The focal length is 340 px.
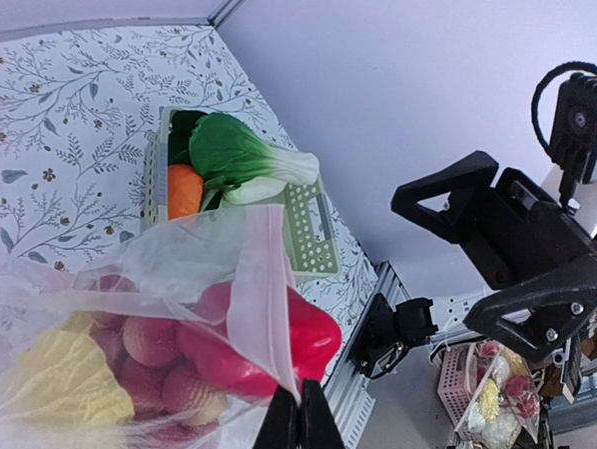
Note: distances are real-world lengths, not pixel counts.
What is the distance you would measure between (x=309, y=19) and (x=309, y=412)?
74.5 cm

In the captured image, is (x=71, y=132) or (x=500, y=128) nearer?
(x=71, y=132)

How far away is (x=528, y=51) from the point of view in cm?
47.8

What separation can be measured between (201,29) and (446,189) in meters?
0.676

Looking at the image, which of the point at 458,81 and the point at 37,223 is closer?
the point at 37,223

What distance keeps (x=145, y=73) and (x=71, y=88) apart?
14.1cm

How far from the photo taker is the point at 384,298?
73.5 cm

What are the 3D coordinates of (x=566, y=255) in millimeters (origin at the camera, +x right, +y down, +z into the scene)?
(147, 17, 146)

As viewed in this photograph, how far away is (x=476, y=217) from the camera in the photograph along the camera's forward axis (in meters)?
0.213

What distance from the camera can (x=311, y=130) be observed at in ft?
2.463

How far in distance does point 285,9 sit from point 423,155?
0.440 m

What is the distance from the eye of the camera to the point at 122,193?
1.279 ft

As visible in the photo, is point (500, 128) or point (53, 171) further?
point (500, 128)

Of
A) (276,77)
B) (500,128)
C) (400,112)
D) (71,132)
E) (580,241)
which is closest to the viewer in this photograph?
(580,241)

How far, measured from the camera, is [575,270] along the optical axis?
122 mm

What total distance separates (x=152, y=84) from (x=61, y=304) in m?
0.369

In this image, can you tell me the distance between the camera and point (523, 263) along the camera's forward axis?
0.179 meters

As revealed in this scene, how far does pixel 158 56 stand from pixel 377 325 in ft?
2.130

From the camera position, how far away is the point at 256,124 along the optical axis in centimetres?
65.0

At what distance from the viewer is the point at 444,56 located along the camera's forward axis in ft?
1.835

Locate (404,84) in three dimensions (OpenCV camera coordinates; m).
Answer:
(0.213, -0.278, 0.619)

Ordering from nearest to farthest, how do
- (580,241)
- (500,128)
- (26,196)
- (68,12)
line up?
1. (580,241)
2. (26,196)
3. (68,12)
4. (500,128)

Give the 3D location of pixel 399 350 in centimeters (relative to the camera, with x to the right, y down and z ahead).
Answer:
(20.7, 25.7, 64.4)
